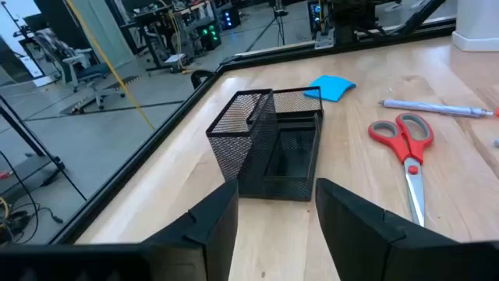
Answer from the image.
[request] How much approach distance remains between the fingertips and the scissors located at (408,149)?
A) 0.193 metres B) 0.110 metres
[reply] A
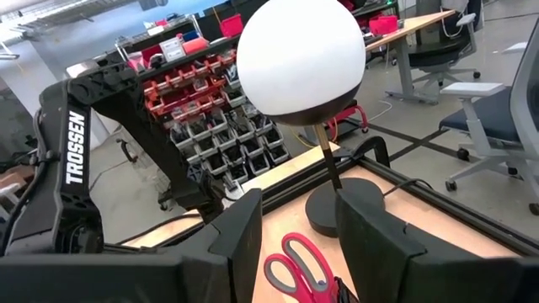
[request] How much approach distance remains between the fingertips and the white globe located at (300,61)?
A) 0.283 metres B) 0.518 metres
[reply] A
